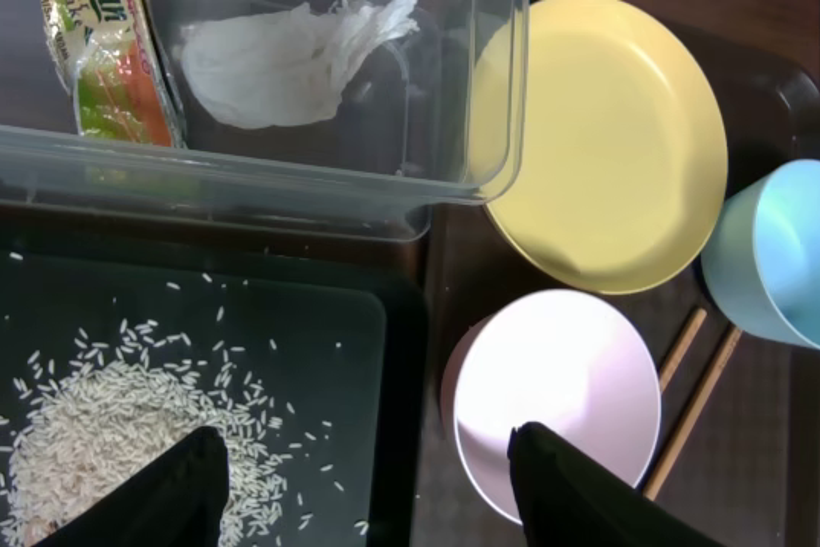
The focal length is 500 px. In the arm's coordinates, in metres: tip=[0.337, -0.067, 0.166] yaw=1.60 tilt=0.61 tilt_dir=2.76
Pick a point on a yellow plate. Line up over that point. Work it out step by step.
Yellow plate: at (606, 211)
Going straight down, the gripper lands at: (274, 370)
Offset right in the image ≈ 0.207 m
Offset up in the image ≈ 0.097 m
Image right, in the arm's axes = (cos(yaw), sin(yaw)) = (cos(1.60), sin(1.60)) = (-0.029, 1.000)
Image up, in the arm's axes = (-sin(yaw), cos(yaw)) = (-1.000, -0.029)
Move = offset right × image right + offset up × image up = 0.207 × (-0.029, 1.000) + 0.097 × (-1.000, -0.029) = (-0.103, 0.204) m
Target = tip + move = (0.337, -0.067) + (-0.103, 0.204) = (0.234, 0.137) m
Distance to move = √((-0.103)² + 0.204²) = 0.229 m
Lined up before the move (within 0.02 m)? 0.229 ≥ 0.02, so no
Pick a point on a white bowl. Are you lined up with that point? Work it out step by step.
White bowl: at (552, 365)
Going straight down, the gripper lands at: (274, 370)
Offset right in the image ≈ 0.162 m
Offset up in the image ≈ 0.000 m
Image right, in the arm's axes = (cos(yaw), sin(yaw)) = (cos(1.60), sin(1.60)) = (-0.029, 1.000)
Image up, in the arm's axes = (-sin(yaw), cos(yaw)) = (-1.000, -0.029)
Move = offset right × image right + offset up × image up = 0.162 × (-0.029, 1.000) + 0.000 × (-1.000, -0.029) = (-0.005, 0.162) m
Target = tip + move = (0.337, -0.067) + (-0.005, 0.162) = (0.332, 0.095) m
Distance to move = √((-0.005)² + 0.162²) = 0.162 m
Lined up (within 0.02 m)? 0.162 ≥ 0.02, so no
